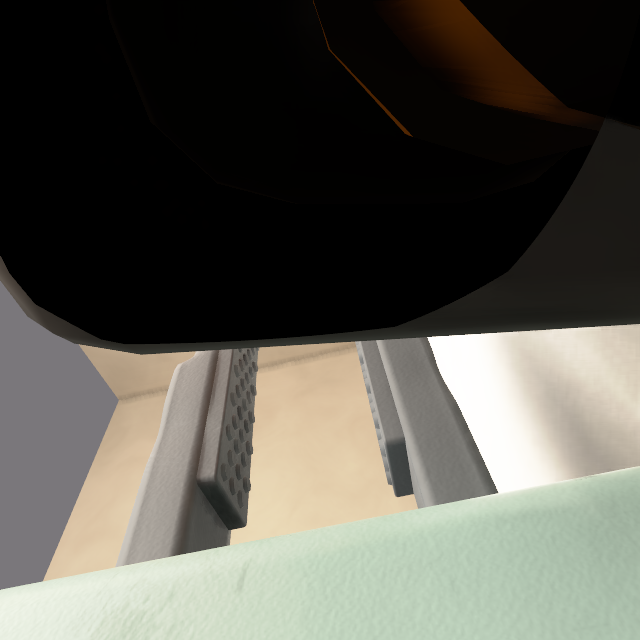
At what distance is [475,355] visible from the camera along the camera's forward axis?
5.71 inches

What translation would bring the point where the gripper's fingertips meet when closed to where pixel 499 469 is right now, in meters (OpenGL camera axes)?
(0.070, -0.068, -0.014)

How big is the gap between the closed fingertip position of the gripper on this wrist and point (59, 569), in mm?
2748

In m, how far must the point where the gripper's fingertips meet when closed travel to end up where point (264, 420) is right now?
2.639

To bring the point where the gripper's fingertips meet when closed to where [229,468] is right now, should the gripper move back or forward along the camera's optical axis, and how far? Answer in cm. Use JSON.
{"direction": "back", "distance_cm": 6.1}

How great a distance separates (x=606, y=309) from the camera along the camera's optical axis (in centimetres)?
2.1

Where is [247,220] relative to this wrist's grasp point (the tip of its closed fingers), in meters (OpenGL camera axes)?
(0.000, -0.006, 0.092)

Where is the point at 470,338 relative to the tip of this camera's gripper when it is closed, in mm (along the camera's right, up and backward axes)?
(59, -22, -13)

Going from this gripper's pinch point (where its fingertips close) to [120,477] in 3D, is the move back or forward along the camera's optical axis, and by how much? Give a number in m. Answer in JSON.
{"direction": "forward", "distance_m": 2.430}

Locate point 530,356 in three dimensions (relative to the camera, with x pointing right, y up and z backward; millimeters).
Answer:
(49, -8, -99)

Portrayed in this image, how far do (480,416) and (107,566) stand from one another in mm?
2560

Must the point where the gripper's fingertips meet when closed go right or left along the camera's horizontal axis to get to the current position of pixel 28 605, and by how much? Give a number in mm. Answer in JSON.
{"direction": "left", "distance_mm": 21}

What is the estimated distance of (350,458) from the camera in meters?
2.309

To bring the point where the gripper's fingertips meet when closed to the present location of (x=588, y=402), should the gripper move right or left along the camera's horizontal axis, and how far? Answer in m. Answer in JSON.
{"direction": "right", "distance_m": 0.056}

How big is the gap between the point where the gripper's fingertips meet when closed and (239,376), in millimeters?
51

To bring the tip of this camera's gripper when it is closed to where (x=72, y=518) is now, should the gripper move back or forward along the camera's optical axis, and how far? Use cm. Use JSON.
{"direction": "forward", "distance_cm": 227.1}

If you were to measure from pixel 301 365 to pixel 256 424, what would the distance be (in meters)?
0.549

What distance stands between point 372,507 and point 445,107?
2247 mm

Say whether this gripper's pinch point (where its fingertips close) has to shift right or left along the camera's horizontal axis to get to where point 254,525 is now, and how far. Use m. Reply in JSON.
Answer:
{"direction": "left", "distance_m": 0.319}

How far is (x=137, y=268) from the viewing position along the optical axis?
0.030 metres
